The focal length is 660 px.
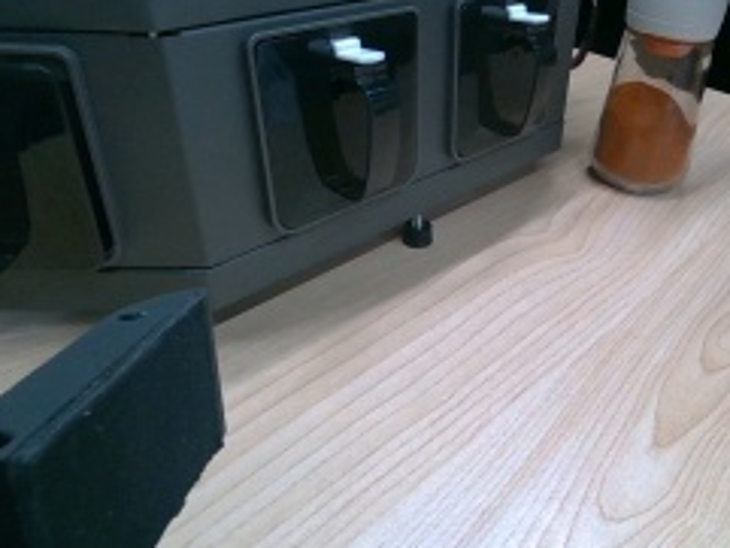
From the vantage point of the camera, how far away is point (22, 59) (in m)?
0.23

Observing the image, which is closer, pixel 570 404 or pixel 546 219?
pixel 570 404

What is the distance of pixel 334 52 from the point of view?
0.26 metres

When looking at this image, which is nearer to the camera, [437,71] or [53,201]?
[53,201]

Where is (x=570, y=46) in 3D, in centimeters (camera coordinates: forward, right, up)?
(36.9, 12.0, 13.3)

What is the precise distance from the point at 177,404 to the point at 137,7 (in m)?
0.17

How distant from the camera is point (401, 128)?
1.002ft

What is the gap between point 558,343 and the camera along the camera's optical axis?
285 millimetres

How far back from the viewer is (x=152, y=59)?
0.23 metres

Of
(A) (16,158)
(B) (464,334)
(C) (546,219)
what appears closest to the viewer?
(A) (16,158)

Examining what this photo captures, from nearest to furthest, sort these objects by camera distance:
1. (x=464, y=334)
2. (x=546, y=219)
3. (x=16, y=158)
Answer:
(x=16, y=158)
(x=464, y=334)
(x=546, y=219)

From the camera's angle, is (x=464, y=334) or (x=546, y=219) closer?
(x=464, y=334)

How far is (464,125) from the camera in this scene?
341 millimetres

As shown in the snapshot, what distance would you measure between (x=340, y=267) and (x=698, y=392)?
17.7cm

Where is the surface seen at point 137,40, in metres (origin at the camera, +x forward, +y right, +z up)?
(0.223, -0.072, 0.075)

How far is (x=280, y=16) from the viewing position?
0.25 meters

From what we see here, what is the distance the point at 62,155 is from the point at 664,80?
0.32 metres

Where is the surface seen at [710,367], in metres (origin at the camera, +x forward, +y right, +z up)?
(0.272, 0.153, -0.042)

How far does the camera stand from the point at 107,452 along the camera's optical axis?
72 mm

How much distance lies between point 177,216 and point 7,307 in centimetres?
8.7

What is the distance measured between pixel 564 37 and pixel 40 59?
10.32 inches

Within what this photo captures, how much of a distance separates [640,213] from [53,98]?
31.8 centimetres

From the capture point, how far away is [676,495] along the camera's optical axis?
21.8cm
